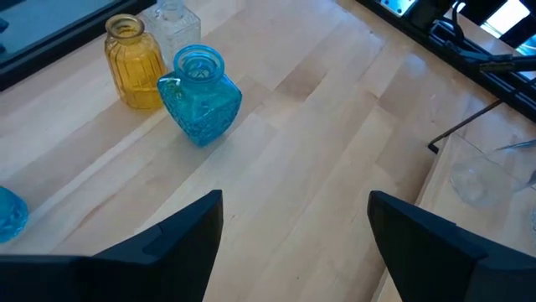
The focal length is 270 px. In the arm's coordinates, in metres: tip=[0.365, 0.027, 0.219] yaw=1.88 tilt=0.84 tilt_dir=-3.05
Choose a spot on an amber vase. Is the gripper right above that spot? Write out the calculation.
Amber vase: at (131, 45)
Going straight down, the gripper lands at: (232, 258)
Offset right in the image ≈ -0.131 m
Offset up in the image ≈ 0.196 m
Image right, in the arm's axes = (cos(yaw), sin(yaw)) = (cos(1.88), sin(1.88)) = (-0.304, 0.953)
Image up, in the arm's axes = (-sin(yaw), cos(yaw)) = (-0.953, -0.304)
Move = offset right × image right + offset up × image up = -0.131 × (-0.304, 0.953) + 0.196 × (-0.953, -0.304) = (-0.147, -0.184) m
Target = tip + move = (0.365, 0.027) + (-0.147, -0.184) = (0.218, -0.157) m
Distance to move = √((-0.147)² + (-0.184)²) = 0.236 m
Lined up (within 0.02 m)? 0.236 ≥ 0.02, so no
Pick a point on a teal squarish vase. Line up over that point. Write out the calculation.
Teal squarish vase: at (199, 93)
Going straight down, the gripper lands at: (232, 258)
Offset right in the image ≈ -0.053 m
Offset up in the image ≈ 0.142 m
Image right, in the arm's axes = (cos(yaw), sin(yaw)) = (cos(1.88), sin(1.88)) = (-0.304, 0.953)
Image up, in the arm's axes = (-sin(yaw), cos(yaw)) = (-0.953, -0.304)
Move = offset right × image right + offset up × image up = -0.053 × (-0.304, 0.953) + 0.142 × (-0.953, -0.304) = (-0.119, -0.094) m
Target = tip + move = (0.365, 0.027) + (-0.119, -0.094) = (0.246, -0.067) m
Distance to move = √((-0.119)² + (-0.094)²) = 0.152 m
Already lined up (within 0.02 m)? 0.152 ≥ 0.02, so no
